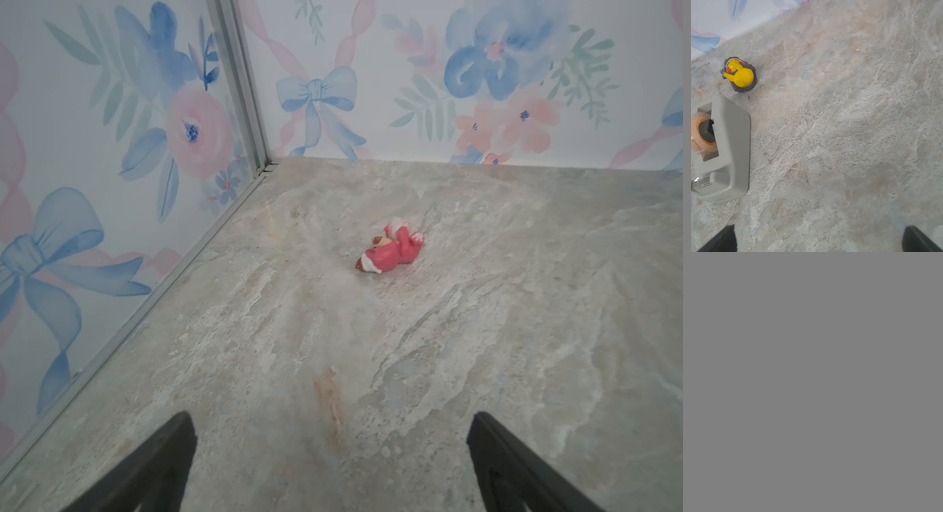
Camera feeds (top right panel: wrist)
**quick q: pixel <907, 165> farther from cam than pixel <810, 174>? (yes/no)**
No

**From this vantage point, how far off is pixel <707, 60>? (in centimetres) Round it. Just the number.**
38

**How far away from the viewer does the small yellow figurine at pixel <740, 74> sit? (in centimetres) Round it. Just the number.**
27

